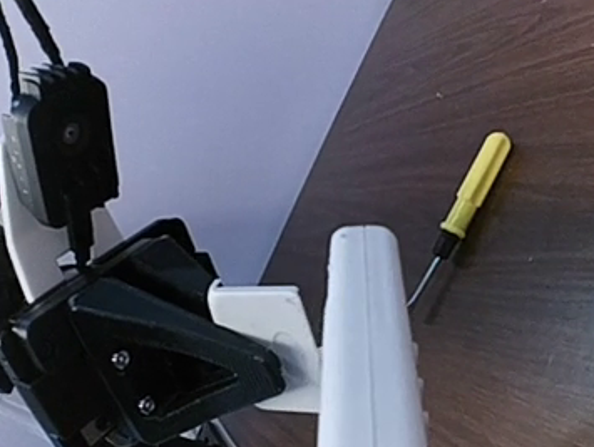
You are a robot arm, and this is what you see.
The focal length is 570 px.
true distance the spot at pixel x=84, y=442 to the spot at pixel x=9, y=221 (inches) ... 3
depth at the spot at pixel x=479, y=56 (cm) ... 50
